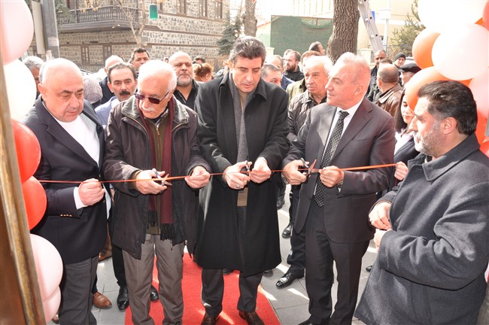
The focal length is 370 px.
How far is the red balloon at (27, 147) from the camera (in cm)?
187.7
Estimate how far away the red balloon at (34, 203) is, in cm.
203.7
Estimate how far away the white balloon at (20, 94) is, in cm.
205.1
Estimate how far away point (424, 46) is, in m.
2.768
